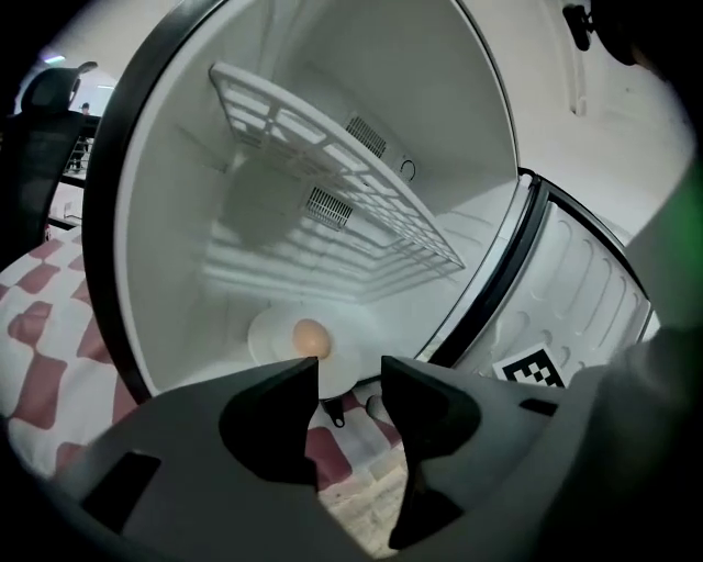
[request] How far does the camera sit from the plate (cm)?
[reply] About 20.3 centimeters
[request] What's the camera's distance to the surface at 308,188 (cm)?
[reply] About 24.9 centimeters
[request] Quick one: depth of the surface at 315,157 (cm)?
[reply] About 12.3 centimeters
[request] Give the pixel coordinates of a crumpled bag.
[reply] Can't see any crumpled bag
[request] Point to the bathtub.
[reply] No bathtub in view
